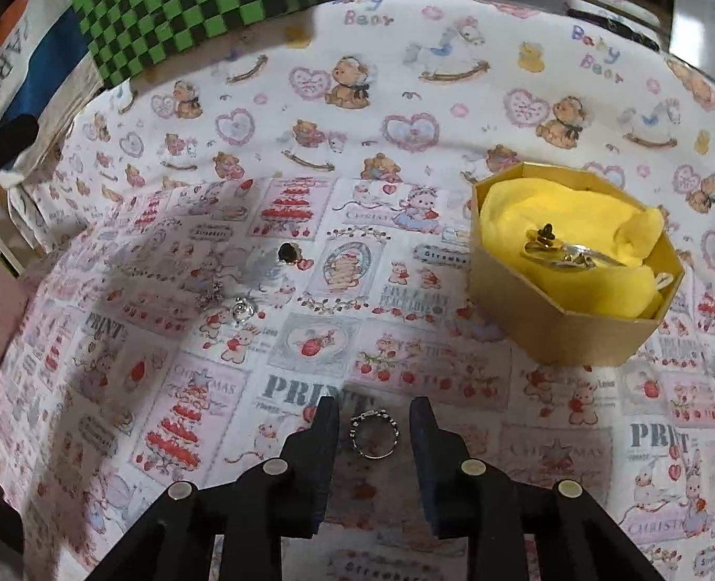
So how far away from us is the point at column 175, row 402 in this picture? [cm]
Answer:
14.3
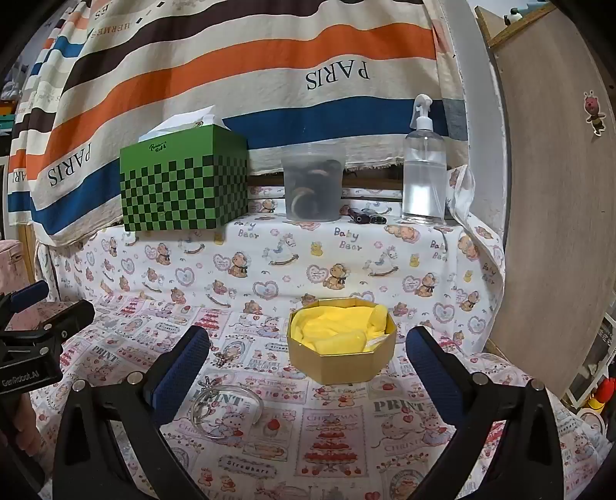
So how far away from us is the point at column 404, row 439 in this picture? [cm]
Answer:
13.9
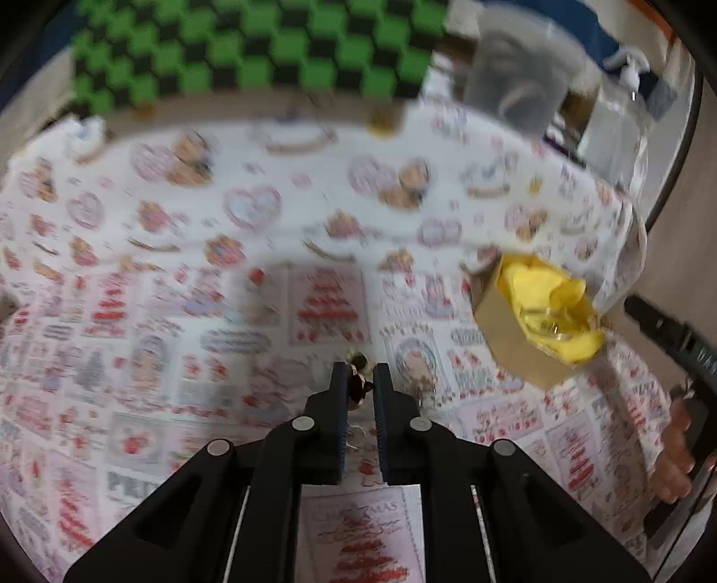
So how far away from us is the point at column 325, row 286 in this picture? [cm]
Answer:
19.3
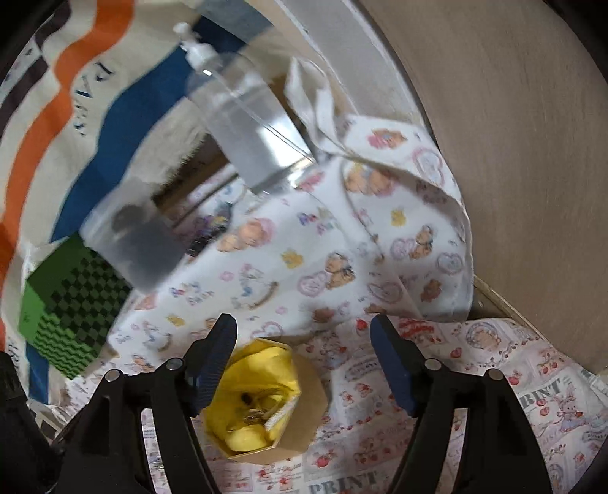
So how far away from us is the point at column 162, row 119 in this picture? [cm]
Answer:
17.9
